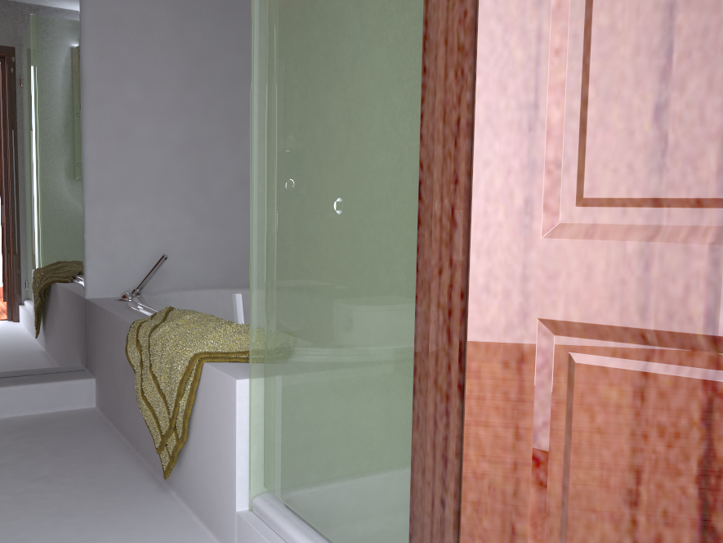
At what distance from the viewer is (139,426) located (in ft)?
8.16

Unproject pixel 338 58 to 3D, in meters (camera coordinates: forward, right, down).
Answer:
(1.39, -0.04, -0.41)

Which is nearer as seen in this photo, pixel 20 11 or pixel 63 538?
pixel 63 538

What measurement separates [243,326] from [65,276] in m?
1.43

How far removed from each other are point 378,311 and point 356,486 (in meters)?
0.35

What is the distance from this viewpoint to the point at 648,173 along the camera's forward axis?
2.44ft

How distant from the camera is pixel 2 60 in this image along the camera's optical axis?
9.67 feet

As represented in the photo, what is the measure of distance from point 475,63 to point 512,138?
13cm

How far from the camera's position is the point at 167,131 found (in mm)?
3348

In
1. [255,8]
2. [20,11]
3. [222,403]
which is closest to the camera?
[255,8]

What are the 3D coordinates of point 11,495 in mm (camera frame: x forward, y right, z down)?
(2118, -1039, 664)

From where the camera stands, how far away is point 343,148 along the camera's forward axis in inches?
54.4

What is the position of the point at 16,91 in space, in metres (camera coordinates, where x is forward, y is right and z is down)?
(2.98, -1.43, -0.74)

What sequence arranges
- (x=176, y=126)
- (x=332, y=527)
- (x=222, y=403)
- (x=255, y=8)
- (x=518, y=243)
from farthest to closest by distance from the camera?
(x=176, y=126), (x=222, y=403), (x=255, y=8), (x=332, y=527), (x=518, y=243)

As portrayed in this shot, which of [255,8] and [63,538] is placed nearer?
[255,8]

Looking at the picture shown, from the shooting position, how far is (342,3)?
1.37m

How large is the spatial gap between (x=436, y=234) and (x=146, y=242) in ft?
8.66

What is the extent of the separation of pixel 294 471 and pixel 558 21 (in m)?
1.14

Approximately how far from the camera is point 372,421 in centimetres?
132

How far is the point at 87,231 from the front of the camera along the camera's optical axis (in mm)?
3192

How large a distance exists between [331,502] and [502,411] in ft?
2.38

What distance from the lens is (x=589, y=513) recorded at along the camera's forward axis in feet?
2.61

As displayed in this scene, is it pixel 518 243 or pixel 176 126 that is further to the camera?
pixel 176 126
